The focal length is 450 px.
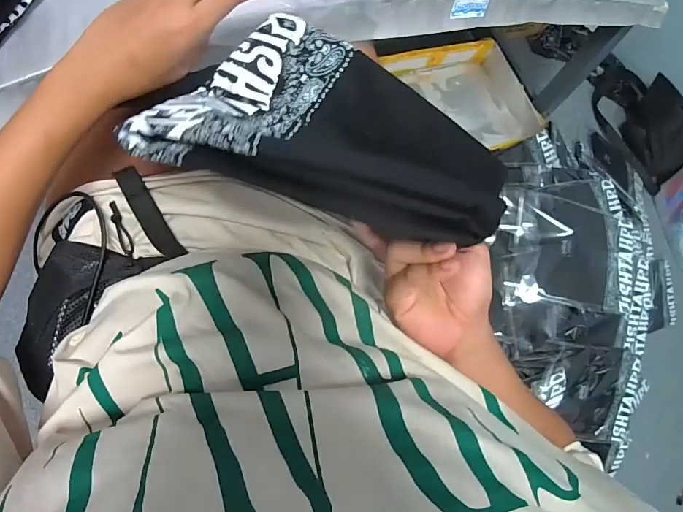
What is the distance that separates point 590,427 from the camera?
944 mm

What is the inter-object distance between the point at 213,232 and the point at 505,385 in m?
0.305

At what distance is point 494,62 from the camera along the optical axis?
125.6 cm

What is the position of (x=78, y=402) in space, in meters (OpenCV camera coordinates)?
(-0.185, 0.111, 0.274)

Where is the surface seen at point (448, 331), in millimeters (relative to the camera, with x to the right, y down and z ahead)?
(90, 61, 362)

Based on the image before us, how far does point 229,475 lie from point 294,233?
9.96 inches

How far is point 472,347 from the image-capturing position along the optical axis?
366 millimetres

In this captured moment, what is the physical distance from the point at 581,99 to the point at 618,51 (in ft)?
1.214

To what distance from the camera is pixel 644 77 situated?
1340 millimetres

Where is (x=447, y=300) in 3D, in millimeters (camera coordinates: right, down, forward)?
(89, 37, 368)

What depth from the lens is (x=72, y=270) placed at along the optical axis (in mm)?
360

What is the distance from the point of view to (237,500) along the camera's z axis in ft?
0.629

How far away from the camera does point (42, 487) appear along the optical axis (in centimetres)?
17.0

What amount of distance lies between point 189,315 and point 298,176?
0.410 feet

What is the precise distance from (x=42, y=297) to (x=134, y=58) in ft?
0.804

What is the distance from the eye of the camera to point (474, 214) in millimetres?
271

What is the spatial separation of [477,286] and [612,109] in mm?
1538

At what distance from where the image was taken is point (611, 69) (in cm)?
149.7
